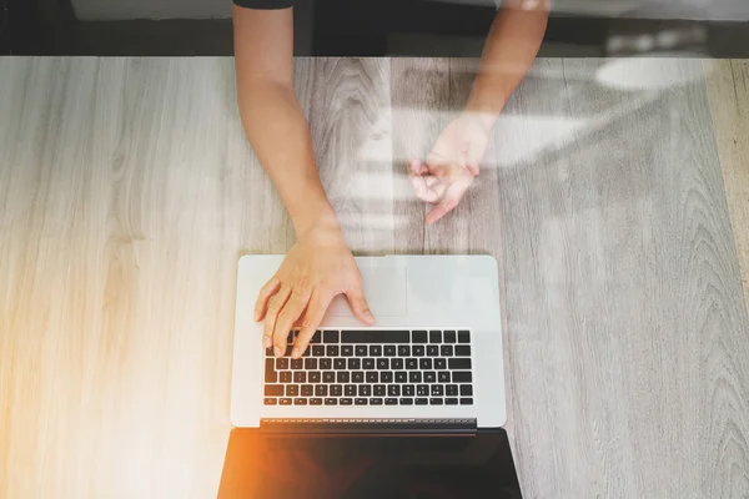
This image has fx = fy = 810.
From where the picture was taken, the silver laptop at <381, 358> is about 43 inches away.
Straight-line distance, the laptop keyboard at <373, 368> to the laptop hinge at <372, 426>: 3 inches.
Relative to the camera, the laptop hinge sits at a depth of 42 inches.
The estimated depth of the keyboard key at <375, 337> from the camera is 43 inches.
